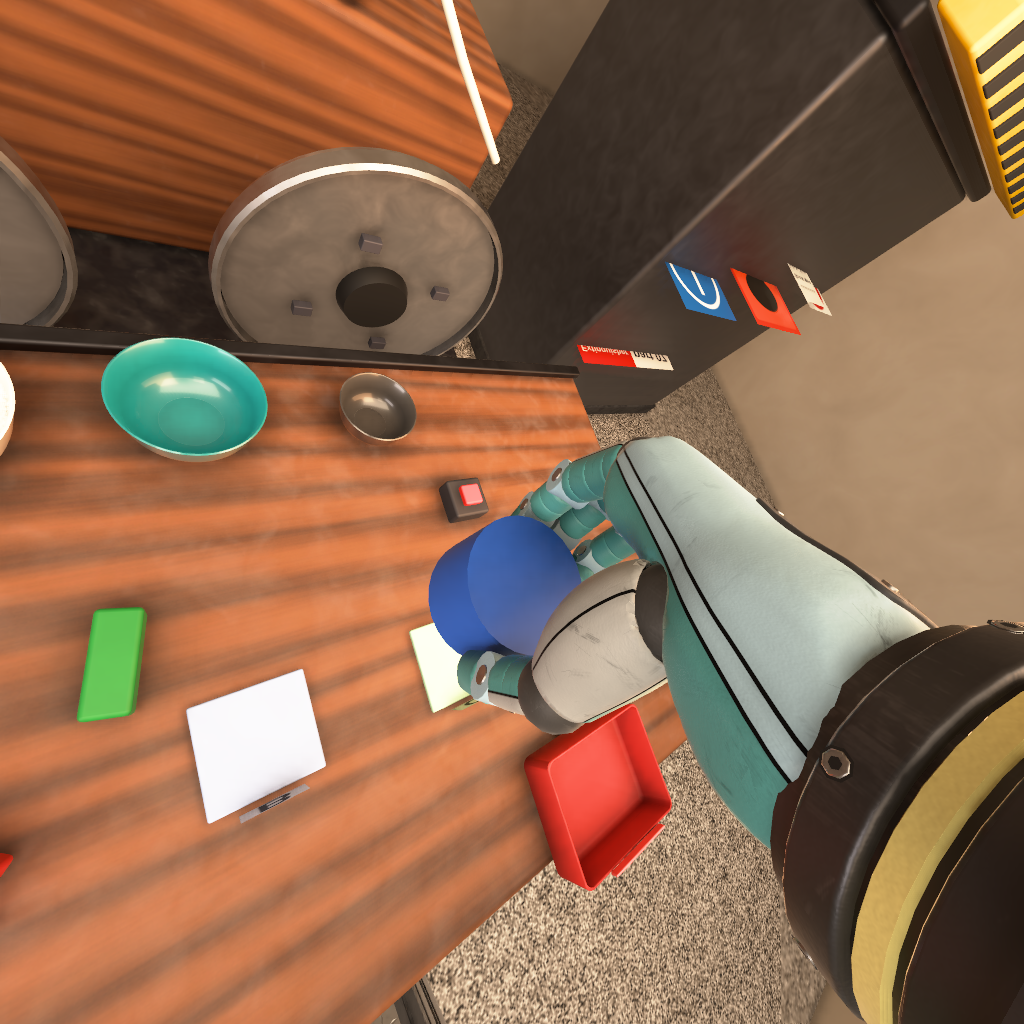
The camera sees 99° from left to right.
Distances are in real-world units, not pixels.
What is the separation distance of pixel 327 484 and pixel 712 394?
124.33 inches

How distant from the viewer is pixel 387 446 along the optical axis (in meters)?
0.549

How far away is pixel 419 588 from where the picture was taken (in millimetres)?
509

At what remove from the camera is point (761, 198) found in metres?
1.103

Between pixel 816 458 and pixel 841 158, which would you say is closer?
pixel 841 158

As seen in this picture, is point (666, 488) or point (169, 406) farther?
point (169, 406)

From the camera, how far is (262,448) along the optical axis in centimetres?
46.6

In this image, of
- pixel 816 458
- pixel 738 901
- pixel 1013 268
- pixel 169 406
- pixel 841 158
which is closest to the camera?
pixel 169 406

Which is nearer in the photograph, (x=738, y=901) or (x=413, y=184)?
(x=413, y=184)

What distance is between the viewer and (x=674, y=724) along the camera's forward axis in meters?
0.659

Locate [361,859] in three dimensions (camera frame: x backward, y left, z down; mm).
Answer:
(-393, 135, 312)

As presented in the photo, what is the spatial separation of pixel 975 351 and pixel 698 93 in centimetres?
221.4

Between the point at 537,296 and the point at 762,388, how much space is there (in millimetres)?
2148

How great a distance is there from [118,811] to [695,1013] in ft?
6.585

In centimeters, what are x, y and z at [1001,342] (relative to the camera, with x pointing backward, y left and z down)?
(-213.3, -238.6, -82.6)

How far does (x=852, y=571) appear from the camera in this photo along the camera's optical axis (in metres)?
0.076

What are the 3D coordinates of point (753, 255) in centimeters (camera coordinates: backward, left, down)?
(-133.8, -73.9, -78.5)

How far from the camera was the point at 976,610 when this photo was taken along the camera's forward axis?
234.3 cm

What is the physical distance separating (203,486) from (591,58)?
162.0cm

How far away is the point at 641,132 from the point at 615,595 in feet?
5.048

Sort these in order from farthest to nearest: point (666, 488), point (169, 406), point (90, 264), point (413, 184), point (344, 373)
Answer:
point (90, 264) → point (413, 184) → point (344, 373) → point (169, 406) → point (666, 488)

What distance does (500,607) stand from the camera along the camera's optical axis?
163 millimetres

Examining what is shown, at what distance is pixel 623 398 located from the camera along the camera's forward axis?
2170mm
